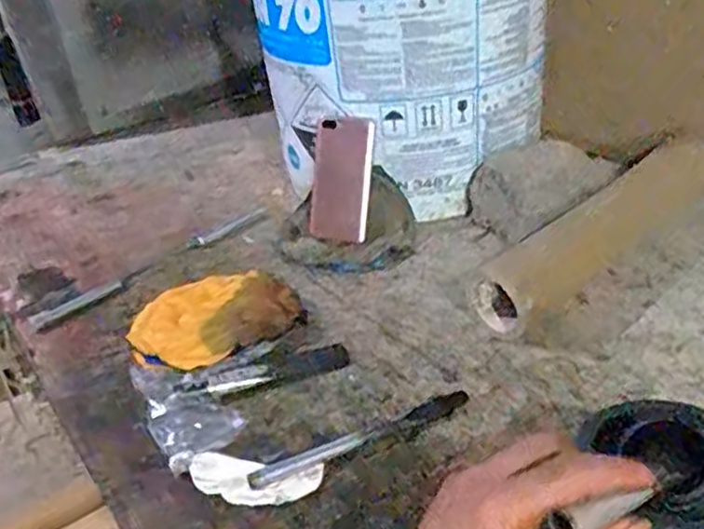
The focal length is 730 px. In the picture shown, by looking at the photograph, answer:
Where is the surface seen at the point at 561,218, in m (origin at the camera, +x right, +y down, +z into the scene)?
(0.217, -0.048, 0.752)

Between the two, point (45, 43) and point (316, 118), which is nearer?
point (316, 118)

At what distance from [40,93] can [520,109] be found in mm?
835

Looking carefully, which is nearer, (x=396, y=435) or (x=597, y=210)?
(x=396, y=435)

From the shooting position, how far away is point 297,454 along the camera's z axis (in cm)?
55.6

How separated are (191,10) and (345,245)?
1.877 ft

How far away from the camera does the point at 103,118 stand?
1290 millimetres

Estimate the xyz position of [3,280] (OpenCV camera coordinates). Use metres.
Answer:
(-0.422, 0.020, 0.878)

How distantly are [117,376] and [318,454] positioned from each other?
0.235 metres

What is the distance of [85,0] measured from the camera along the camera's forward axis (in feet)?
3.555

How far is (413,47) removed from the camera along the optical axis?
2.499 ft

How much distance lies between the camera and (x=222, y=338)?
68.3 centimetres

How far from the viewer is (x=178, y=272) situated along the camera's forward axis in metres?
0.816

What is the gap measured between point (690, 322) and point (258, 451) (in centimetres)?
40.3

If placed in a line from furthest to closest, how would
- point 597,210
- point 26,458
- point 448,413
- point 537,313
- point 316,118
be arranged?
point 26,458 > point 316,118 > point 597,210 > point 537,313 > point 448,413

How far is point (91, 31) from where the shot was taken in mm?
1151

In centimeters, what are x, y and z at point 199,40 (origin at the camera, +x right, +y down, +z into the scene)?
(-25.0, -36.8, 119.4)

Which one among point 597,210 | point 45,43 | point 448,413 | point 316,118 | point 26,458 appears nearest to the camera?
point 448,413

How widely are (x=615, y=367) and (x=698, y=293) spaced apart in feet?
0.450

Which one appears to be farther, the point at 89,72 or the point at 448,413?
the point at 89,72

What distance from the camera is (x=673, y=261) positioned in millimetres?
738

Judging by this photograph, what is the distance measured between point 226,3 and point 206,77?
14.6 centimetres

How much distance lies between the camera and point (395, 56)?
2.520 ft
